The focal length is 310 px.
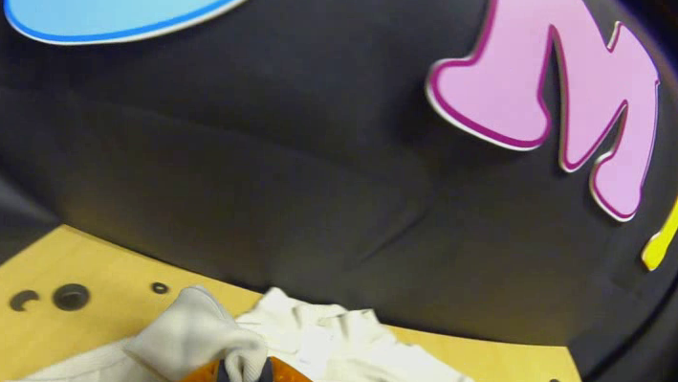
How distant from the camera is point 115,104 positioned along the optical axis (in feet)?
0.676

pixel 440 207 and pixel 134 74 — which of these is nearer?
pixel 134 74

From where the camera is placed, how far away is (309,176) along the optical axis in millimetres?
259

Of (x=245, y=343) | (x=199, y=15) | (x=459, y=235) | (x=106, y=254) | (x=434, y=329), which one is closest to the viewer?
(x=245, y=343)

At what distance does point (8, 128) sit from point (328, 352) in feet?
1.661

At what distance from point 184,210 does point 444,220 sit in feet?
0.860

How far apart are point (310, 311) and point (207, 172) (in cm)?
24.6

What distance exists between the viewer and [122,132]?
0.223 metres

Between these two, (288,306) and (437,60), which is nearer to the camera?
(437,60)

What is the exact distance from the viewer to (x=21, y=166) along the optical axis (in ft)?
0.750

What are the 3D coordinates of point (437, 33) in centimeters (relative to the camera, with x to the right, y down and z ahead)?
(8.2, -13.0, 19.0)

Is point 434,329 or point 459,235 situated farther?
point 434,329

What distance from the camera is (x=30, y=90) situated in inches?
6.89

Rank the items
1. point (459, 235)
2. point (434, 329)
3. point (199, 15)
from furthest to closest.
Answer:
point (434, 329) > point (459, 235) > point (199, 15)

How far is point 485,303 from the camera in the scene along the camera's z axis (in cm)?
37.0

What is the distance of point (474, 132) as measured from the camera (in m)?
0.215

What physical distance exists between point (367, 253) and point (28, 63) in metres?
0.425

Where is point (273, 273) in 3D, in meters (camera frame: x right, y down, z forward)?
(-0.077, 0.112, 0.349)

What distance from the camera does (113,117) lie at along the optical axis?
8.36 inches

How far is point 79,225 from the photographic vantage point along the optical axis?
0.323 meters

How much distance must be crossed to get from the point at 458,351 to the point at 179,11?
586 millimetres

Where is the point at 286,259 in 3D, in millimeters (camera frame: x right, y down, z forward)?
(-57, 87, 330)

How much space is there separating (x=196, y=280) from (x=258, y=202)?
197mm
